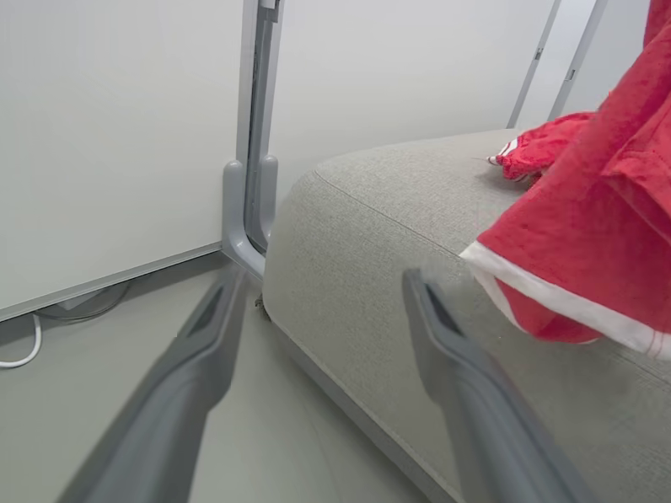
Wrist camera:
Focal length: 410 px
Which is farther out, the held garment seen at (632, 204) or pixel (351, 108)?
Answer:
Pixel (351, 108).
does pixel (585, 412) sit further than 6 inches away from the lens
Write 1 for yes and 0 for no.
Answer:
1
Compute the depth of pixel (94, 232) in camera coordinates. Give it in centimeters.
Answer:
61.2 centimeters.
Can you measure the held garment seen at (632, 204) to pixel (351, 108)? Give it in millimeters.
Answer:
737 millimeters.
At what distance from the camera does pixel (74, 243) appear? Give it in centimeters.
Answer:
59.8 centimeters.
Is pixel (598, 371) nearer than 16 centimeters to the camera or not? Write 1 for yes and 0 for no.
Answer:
0
